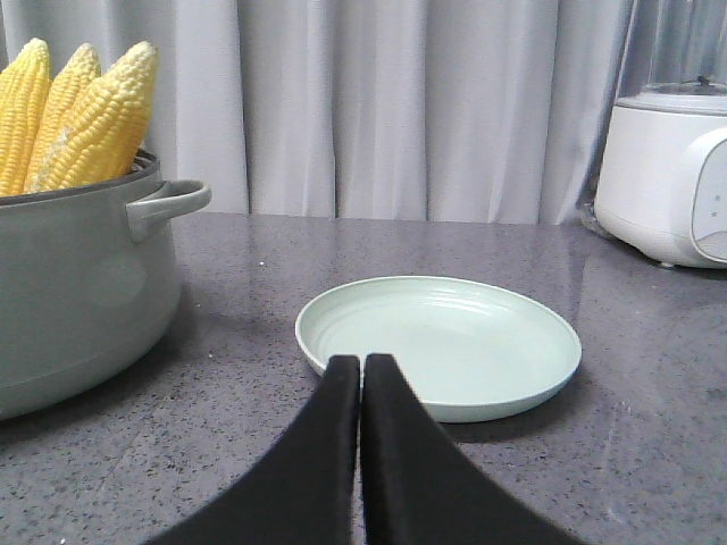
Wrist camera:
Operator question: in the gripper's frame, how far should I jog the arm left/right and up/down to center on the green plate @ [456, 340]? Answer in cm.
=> Shift 7.3 centimeters to the right and 14.4 centimeters down.
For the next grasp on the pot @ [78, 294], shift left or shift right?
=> Left, no doubt.
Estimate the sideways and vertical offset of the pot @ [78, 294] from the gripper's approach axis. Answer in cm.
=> The sideways and vertical offset from the gripper's axis to the pot @ [78, 294] is 15.7 centimeters to the left and 6.2 centimeters down.
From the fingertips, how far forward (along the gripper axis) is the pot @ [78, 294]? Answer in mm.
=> Looks like 186 millimeters.
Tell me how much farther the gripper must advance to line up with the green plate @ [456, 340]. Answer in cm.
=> 27.6 centimeters in the pointing direction.
